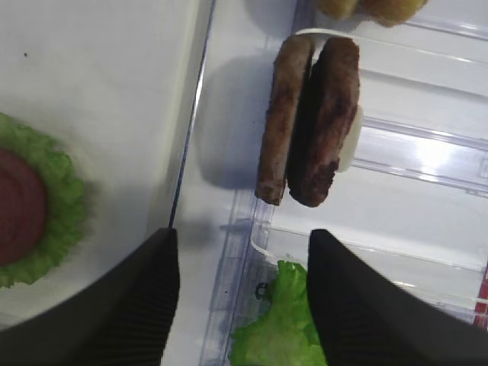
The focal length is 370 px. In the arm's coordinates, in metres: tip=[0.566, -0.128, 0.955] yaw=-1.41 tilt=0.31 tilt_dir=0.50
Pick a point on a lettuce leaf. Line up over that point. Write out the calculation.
Lettuce leaf: at (282, 338)
Going straight down, the gripper lands at: (264, 189)
Error right in the picture ≈ 0.014 m
Error up in the picture ≈ -0.076 m
Picture right, in the arm's axes = (cos(yaw), sin(yaw)) = (cos(-1.41), sin(-1.41)) = (0.160, -0.987)
Picture up, in the arm's axes = (-sin(yaw), cos(yaw)) = (0.987, 0.160)
Move = error right * picture right + error up * picture up = 0.014 * (0.160, -0.987) + (-0.076) * (0.987, 0.160) = (-0.073, -0.026) m
Goal = tip + move = (0.566, -0.128) + (-0.073, -0.026) = (0.493, -0.154) m
Distance to move = sqrt((-0.073)^2 + (-0.026)^2) = 0.077 m
Already lined up (within 0.02 m)? 0.077 >= 0.02, so no
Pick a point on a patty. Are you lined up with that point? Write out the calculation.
Patty: at (23, 188)
Going straight down, the gripper lands at: (264, 189)
Error right in the picture ≈ -0.150 m
Error up in the picture ≈ 0.002 m
Picture right, in the arm's axes = (cos(yaw), sin(yaw)) = (cos(-1.41), sin(-1.41)) = (0.160, -0.987)
Picture up, in the arm's axes = (-sin(yaw), cos(yaw)) = (0.987, 0.160)
Move = error right * picture right + error up * picture up = -0.150 * (0.160, -0.987) + 0.002 * (0.987, 0.160) = (-0.022, 0.148) m
Goal = tip + move = (0.566, -0.128) + (-0.022, 0.148) = (0.544, 0.020) m
Distance to move = sqrt((-0.022)^2 + 0.148^2) = 0.150 m
Lined up (within 0.02 m)? 0.150 >= 0.02, so no
